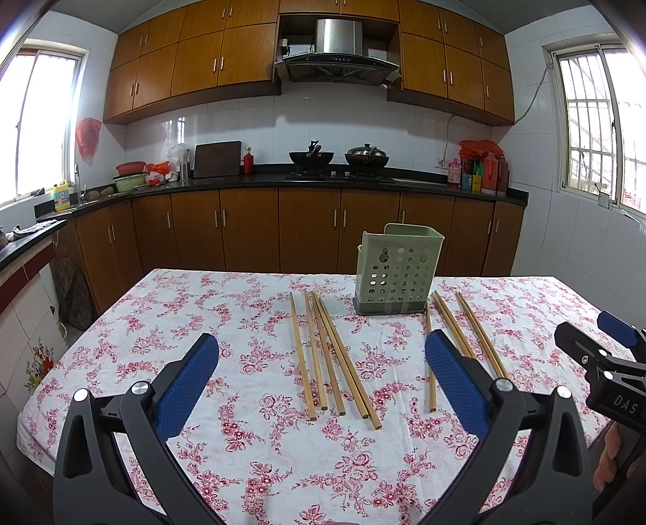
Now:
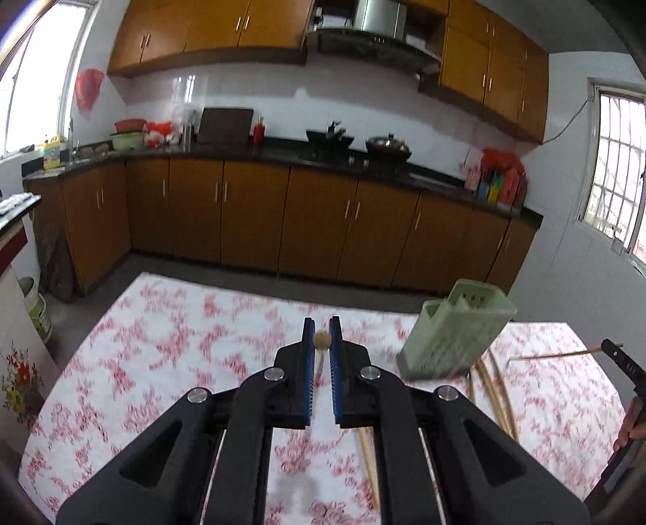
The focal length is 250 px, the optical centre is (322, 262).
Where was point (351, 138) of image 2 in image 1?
[331, 154]
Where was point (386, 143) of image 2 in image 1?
[363, 153]
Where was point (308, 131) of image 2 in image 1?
[290, 153]
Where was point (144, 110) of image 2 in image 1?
[142, 154]
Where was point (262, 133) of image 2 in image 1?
[252, 162]
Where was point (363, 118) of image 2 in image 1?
[342, 134]
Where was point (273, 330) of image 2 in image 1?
[251, 288]
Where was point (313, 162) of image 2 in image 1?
[299, 181]
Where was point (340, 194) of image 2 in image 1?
[326, 205]
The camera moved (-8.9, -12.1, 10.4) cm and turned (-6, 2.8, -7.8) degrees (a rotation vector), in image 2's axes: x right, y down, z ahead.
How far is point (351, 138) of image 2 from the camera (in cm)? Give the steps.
Same point in image 1: (331, 154)
Lens distortion: too large to triangulate
Depth ≈ 143.0 cm
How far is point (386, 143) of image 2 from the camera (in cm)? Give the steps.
Same point in image 1: (363, 153)
Lens distortion: too large to triangulate
Depth ≈ 142.6 cm
